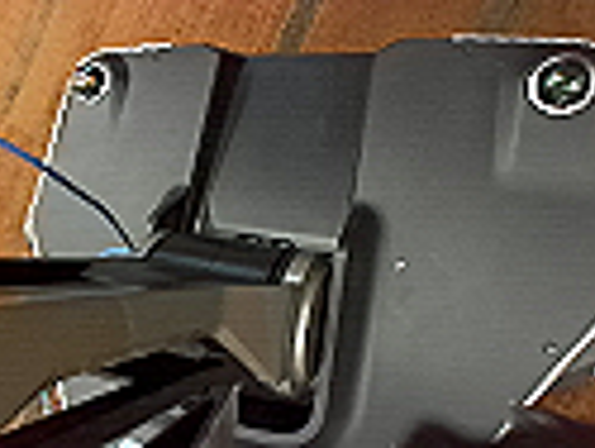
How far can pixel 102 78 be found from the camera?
549 mm

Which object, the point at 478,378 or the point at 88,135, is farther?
the point at 88,135

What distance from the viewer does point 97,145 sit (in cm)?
54.2

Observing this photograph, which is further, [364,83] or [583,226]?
[364,83]

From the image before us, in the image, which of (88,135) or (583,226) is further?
(88,135)

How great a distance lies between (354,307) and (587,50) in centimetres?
31.6

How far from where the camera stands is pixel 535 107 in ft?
1.267

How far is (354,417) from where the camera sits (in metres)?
0.375

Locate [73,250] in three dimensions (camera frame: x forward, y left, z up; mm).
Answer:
(528, 271, -32)

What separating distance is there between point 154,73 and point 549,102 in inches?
17.12

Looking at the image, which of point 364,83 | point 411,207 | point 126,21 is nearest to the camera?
point 411,207

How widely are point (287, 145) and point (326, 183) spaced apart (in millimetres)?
66

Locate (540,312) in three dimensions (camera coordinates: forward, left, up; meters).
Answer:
(0.357, -0.205, -0.074)

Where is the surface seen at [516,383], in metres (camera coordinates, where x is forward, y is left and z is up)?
(0.353, -0.182, -0.133)

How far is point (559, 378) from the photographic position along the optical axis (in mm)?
359

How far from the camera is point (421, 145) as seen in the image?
0.412 metres

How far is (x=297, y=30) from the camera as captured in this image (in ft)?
2.529

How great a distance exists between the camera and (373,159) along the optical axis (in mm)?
424

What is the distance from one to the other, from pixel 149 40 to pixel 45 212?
0.487 meters

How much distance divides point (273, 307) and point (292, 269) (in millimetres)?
42

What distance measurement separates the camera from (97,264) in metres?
0.302

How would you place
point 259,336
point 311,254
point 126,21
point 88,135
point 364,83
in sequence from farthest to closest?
point 126,21 > point 88,135 > point 364,83 > point 311,254 > point 259,336

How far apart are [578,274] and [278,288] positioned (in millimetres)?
252
